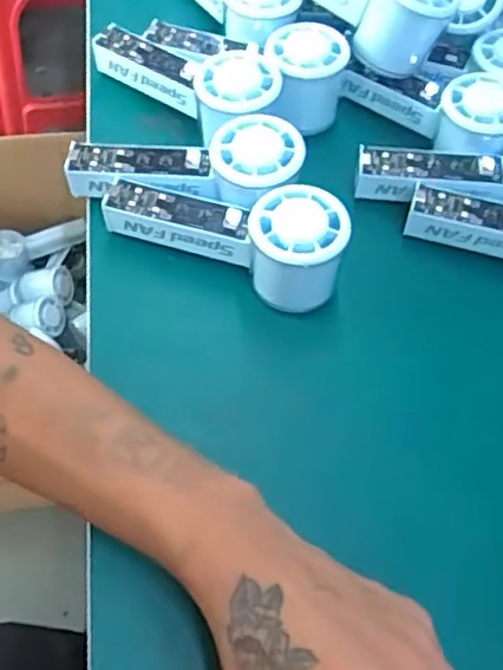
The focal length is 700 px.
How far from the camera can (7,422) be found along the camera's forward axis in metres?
0.337

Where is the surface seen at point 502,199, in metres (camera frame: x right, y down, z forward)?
(0.161, -0.088, 0.457)

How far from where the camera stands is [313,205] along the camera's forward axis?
40.8 centimetres

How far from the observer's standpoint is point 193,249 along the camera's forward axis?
0.442 m

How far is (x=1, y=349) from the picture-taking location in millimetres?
352

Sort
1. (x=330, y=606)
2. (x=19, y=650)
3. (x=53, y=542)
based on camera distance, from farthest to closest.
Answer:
(x=53, y=542) → (x=19, y=650) → (x=330, y=606)

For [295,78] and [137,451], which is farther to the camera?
[295,78]

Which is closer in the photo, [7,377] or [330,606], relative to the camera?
[330,606]

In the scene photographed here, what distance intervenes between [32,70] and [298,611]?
60.75 inches

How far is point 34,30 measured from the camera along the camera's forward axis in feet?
5.099

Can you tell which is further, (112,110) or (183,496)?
(112,110)

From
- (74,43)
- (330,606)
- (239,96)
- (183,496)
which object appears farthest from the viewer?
(74,43)

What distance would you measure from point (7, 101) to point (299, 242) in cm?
115.3

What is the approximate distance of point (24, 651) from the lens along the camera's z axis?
0.521 metres

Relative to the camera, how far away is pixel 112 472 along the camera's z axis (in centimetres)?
32.5

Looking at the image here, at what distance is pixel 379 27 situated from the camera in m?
0.487

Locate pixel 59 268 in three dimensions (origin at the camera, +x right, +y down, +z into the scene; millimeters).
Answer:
(-286, -99, 1028)

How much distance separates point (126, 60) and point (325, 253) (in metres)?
0.223

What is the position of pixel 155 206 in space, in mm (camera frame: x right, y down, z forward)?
(-60, -80, 429)

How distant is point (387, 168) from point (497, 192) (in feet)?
0.233

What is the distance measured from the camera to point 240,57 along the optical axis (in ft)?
1.525

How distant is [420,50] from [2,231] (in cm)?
68.8

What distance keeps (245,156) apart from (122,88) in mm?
155
